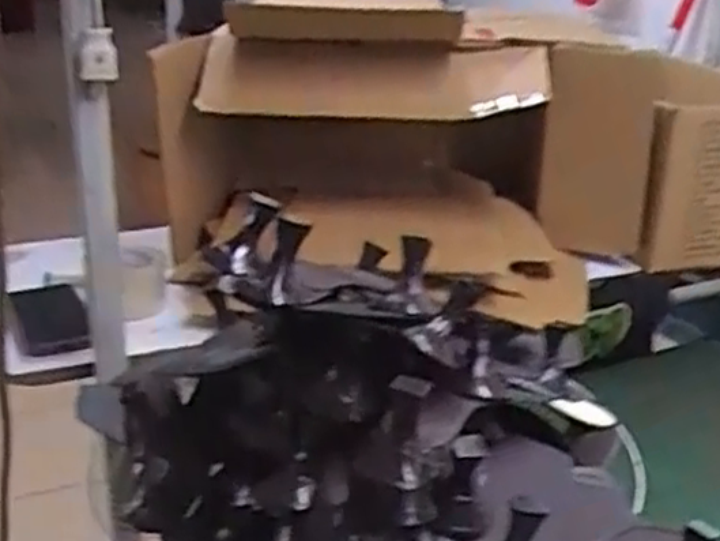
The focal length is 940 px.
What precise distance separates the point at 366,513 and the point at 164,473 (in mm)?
225

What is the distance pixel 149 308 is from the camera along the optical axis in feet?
3.653

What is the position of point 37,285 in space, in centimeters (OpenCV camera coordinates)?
(-39.4, 1.9, 116.6)

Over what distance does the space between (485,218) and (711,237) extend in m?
0.304

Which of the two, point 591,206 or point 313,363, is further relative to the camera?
point 591,206

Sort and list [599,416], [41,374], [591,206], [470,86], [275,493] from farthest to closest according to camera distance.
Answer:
[591,206]
[470,86]
[41,374]
[599,416]
[275,493]

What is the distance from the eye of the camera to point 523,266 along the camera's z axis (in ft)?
3.755

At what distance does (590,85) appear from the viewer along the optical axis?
3.832 feet

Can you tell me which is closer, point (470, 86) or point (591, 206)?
point (470, 86)

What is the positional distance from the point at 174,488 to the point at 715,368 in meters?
0.715

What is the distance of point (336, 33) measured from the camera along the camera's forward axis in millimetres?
1124

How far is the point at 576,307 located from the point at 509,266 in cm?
9.7

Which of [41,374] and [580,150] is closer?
[41,374]

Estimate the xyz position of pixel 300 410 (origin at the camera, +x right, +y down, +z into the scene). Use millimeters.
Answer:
(-39, 91, 606)

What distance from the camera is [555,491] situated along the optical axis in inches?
24.95

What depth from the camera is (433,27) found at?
1111mm

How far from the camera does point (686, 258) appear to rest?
1240 millimetres

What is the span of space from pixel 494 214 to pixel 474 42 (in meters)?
0.250

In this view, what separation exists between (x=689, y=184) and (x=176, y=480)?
80.1cm

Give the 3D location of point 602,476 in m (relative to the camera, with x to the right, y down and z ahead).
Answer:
(0.171, 0.145, 0.649)

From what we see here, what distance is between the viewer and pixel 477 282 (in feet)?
3.586

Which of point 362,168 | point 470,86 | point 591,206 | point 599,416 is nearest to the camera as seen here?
point 599,416

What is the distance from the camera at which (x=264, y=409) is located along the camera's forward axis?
2.134 ft
